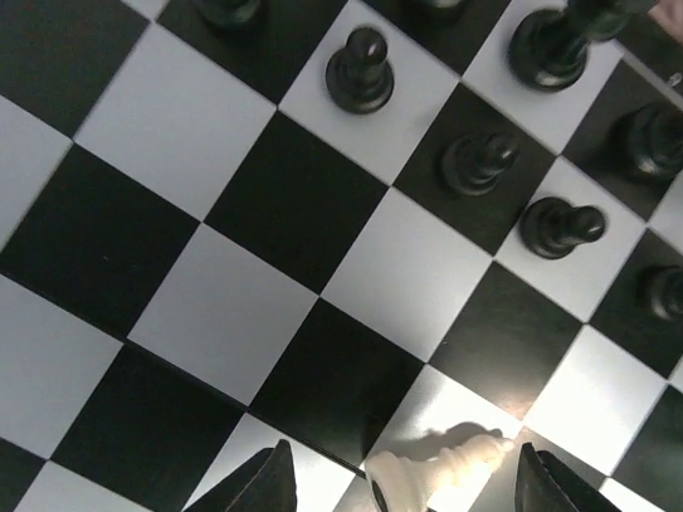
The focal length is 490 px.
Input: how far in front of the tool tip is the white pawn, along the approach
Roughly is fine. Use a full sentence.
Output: The approach-axis offset between the TCP and the white pawn is 1 cm.
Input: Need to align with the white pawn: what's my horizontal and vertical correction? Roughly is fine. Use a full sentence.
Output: The end effector points straight at the white pawn after shifting 0 cm left and 1 cm down.
